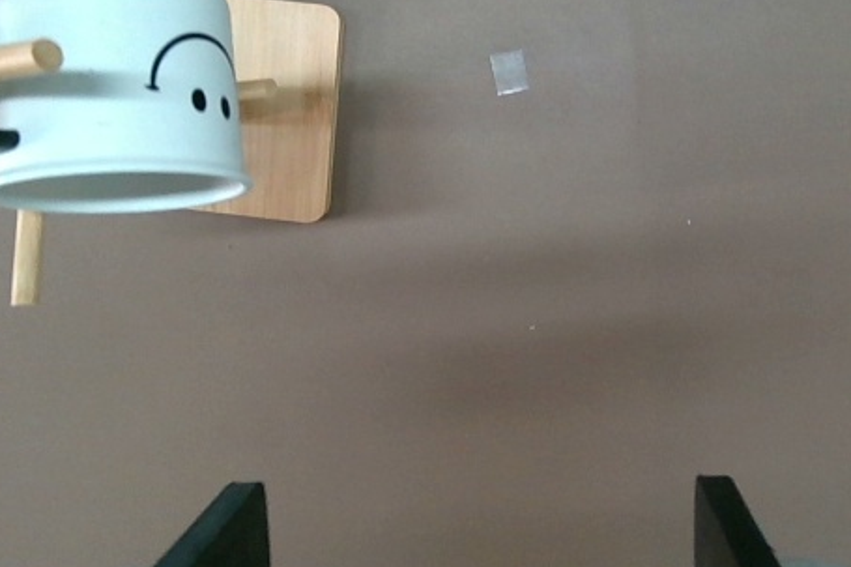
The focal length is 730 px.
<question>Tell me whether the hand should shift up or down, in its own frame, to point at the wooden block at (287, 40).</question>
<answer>Up</answer>
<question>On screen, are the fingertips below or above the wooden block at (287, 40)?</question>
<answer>Below</answer>
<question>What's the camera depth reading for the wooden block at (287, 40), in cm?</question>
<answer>52.6cm</answer>
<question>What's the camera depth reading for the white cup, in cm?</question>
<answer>25.5cm</answer>
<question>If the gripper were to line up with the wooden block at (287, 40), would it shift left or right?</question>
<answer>Left</answer>
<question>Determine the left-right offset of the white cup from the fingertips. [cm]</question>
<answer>13.3cm to the left</answer>
